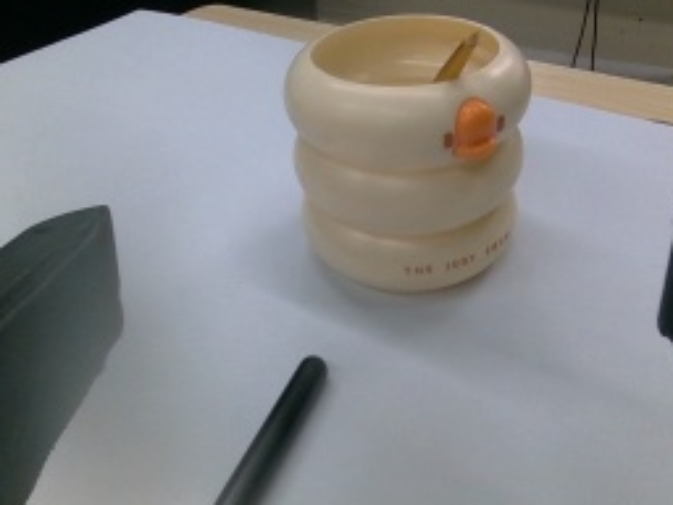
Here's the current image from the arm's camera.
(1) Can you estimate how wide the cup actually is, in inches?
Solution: 3.7 inches.
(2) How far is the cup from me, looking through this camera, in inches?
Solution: 8.1 inches.
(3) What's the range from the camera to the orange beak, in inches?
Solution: 8.0 inches.
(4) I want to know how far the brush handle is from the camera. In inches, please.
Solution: 7.8 inches.
